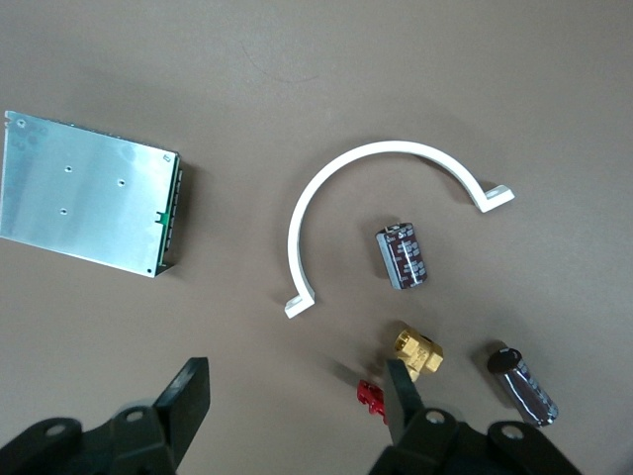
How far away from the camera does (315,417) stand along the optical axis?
1.164 feet

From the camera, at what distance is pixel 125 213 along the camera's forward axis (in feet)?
0.946

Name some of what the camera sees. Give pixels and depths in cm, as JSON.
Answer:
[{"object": "grey metal box", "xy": [88, 193], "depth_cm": 28.7}]

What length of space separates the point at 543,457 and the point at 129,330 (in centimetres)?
34.5

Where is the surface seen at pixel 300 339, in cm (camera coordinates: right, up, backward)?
(-1.7, -8.7, -34.1)

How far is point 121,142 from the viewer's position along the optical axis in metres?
0.279

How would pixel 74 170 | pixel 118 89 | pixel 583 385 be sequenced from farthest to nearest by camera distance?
pixel 583 385 > pixel 118 89 > pixel 74 170

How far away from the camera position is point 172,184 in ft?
0.939

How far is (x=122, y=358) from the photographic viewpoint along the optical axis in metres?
0.355

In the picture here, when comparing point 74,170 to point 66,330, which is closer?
point 74,170

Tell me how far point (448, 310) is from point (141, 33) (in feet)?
1.104

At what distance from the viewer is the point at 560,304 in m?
0.321

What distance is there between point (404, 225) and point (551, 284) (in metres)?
0.137

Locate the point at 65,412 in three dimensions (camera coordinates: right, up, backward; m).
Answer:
(-0.247, -0.166, -0.369)

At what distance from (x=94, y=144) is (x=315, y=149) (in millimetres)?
165

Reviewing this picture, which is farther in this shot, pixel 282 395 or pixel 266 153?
pixel 282 395

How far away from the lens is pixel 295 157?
31.1 cm

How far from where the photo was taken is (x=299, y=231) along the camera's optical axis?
0.316m
